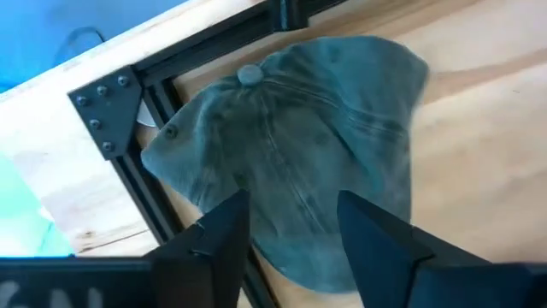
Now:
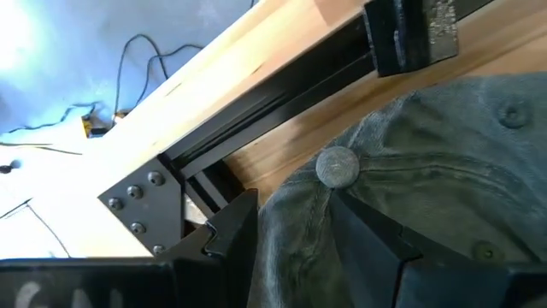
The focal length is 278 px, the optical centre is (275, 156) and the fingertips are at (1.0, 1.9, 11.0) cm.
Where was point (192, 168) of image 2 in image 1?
[152, 79]
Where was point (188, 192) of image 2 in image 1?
[145, 97]
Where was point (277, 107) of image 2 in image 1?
[216, 43]
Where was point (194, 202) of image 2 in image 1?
[147, 106]
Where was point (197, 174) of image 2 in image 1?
[155, 84]
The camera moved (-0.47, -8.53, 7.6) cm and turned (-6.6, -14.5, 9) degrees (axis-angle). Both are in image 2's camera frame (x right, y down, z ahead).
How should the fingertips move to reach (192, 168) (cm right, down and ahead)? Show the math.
Same point in image 1: (152, 79)
Lens distortion: small
Without the rotation = (152, 79) rotated by (6.6, 14.5, -9) degrees = (214, 65)
Shift in y = 65 - 168 = -103 px
Pixels from centre = 65 - 156 = -91 px
Depth = (focal length × move down - pixels from centre × move ahead) / shift = (278 × (-8.53) - (-91) × 7.6) / (-103) = (-2371.34 - (-691.6)) / (-103) = -1679.74 / (-103) = 16.3 cm
Right of the camera = (x - centre x) × depth / focal length = (192 - 275) × 16.3 / 278 = -4.9 cm
Down from the camera = (y - centre y) × depth / focal length = (168 - 156) × 16.3 / 278 = 0.7 cm
From the fingertips = (right, down, depth) - fingertips = (-4.9, 0.7, 16.3) - (1.0, 1.9, 11.0) = (-5.9, -1.2, 5.3) cm
Between the fingers? no
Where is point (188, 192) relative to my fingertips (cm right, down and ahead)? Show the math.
Same point in image 1: (145, 97)
Lens distortion: small
Without the rotation = (145, 97) rotated by (6.6, 14.5, -9) degrees = (211, 84)
Shift in y = 84 - 192 = -108 px
Pixels from centre = 84 - 156 = -72 px
Depth = (focal length × move down - pixels from centre × move ahead) / shift = (278 × (-8.53) - (-72) × 7.6) / (-108) = (-2371.34 - (-547.2)) / (-108) = -1824.14 / (-108) = 16.9 cm
Right of the camera = (x - centre x) × depth / focal length = (188 - 275) × 16.9 / 278 = -5.3 cm
Down from the camera = (y - centre y) × depth / focal length = (192 - 156) × 16.9 / 278 = 2.2 cm
From the fingertips = (right, down, depth) - fingertips = (-5.3, 2.2, 16.9) - (1.0, 1.9, 11.0) = (-6.3, 0.3, 5.9) cm
Between the fingers? no
